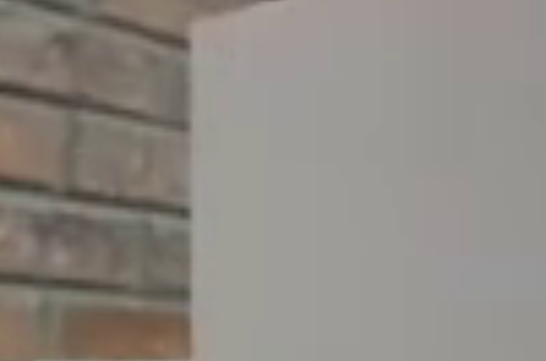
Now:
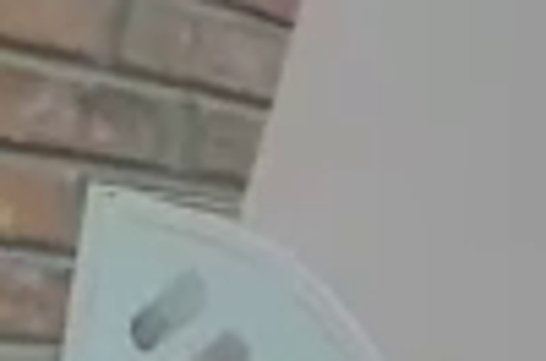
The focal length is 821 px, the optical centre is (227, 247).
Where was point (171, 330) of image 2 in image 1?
out of view
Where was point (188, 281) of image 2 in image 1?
out of view
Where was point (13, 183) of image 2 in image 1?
out of view
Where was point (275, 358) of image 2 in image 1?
out of view
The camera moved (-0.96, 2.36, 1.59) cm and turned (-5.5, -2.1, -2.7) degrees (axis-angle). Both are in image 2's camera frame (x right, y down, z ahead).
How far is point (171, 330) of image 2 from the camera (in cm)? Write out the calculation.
In image 1: out of view, so can't triangulate
Estimated depth ≈ 18.8 cm
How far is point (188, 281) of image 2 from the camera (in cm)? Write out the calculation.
In image 1: out of view, so can't triangulate
Estimated depth ≈ 18.5 cm
